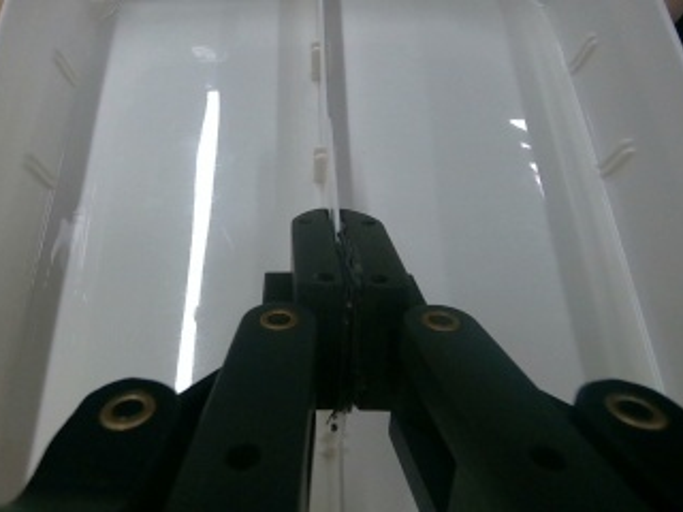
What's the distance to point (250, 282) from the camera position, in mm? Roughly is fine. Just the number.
193

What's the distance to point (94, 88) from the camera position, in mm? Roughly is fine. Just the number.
224

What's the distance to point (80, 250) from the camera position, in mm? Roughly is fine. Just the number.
195

